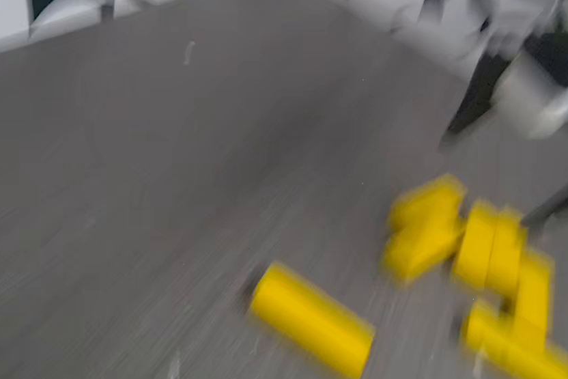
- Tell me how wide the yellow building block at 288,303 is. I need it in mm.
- 37 millimeters
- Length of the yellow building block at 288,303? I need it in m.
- 0.089 meters
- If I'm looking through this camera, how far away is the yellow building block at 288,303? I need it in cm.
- 32.4 centimeters
